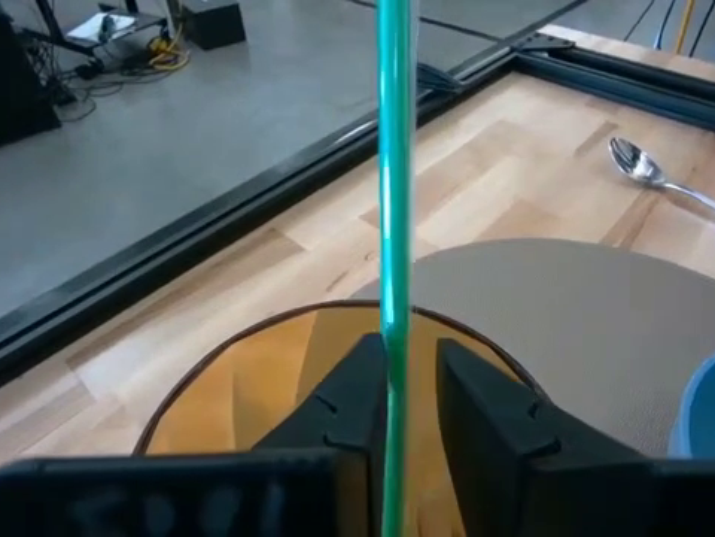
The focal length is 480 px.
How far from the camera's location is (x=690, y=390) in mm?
195

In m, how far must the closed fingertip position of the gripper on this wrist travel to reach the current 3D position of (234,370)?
0.045

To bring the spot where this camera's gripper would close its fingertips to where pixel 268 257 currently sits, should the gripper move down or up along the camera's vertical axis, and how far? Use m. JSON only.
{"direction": "up", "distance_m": 0.029}

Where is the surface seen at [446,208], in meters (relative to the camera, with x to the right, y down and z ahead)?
(0.076, -0.051, 0.409)

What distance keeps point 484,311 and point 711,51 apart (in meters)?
3.318

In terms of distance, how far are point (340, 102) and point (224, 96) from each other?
64.3cm

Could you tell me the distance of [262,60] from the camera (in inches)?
116.24

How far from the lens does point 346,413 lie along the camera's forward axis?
0.069 meters

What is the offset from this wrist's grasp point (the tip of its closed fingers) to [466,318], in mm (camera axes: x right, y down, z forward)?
(60, 13, 212)

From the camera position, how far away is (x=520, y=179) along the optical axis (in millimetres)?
433

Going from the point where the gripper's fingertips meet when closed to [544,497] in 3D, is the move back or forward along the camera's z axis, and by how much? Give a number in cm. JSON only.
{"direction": "back", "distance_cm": 5.5}

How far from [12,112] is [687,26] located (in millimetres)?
2696

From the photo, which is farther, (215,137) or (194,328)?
(215,137)

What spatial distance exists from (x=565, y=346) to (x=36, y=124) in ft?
9.270

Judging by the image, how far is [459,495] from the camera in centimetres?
8.6

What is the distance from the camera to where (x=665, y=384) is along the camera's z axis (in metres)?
0.279

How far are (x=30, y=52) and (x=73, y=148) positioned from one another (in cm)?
86.4

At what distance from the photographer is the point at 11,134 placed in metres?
2.358

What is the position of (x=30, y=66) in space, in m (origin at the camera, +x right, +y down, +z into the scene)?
(-1.535, -0.948, 2.298)

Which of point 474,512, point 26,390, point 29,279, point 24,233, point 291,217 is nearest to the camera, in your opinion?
point 474,512

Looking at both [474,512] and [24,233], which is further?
[24,233]

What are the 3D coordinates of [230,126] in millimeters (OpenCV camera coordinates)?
(-624, -699, 2392)

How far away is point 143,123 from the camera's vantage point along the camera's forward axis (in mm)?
2457

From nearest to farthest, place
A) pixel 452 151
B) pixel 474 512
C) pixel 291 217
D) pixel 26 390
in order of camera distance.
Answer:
pixel 474 512
pixel 26 390
pixel 291 217
pixel 452 151

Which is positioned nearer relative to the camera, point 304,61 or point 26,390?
point 26,390

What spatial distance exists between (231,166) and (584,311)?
201.1 centimetres

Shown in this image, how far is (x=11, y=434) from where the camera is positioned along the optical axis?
0.277 metres
